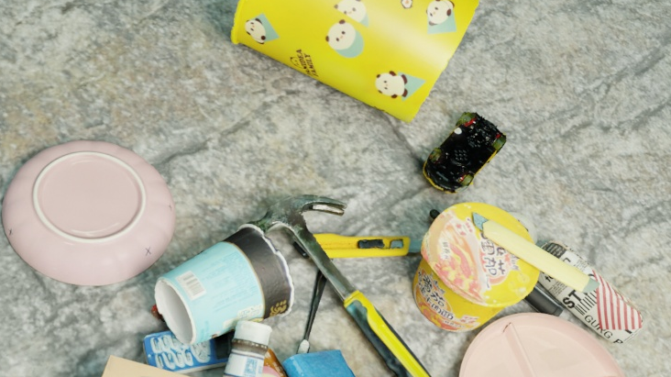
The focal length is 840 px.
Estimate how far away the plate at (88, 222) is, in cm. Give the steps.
Edges: (1, 212), (174, 212)
Actual size across the line of sight ≈ 19.8 cm
Apparent size = 174 - 1 = 173 px
Distance from the camera = focal length × actual size / apparent size = 840 × 19.8 / 173 = 96.1 cm
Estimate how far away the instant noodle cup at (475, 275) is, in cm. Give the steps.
Edges: (475, 202), (475, 329)
Actual size across the line of sight ≈ 15.3 cm
Apparent size = 329 - 202 = 127 px
Distance from the camera = focal length × actual size / apparent size = 840 × 15.3 / 127 = 101.2 cm
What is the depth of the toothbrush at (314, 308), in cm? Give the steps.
Edges: (323, 273), (302, 354)
Actual size across the line of sight ≈ 9.9 cm
Apparent size = √((323 - 302)² + (354 - 273)²) = 84 px
Distance from the camera = focal length × actual size / apparent size = 840 × 9.9 / 84 = 99.0 cm
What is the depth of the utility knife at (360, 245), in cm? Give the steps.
Edges: (319, 245), (420, 249)
Actual size across the line of sight ≈ 12.4 cm
Apparent size = √((420 - 319)² + (249 - 245)²) = 101 px
Distance from the camera = focal length × actual size / apparent size = 840 × 12.4 / 101 = 103.1 cm
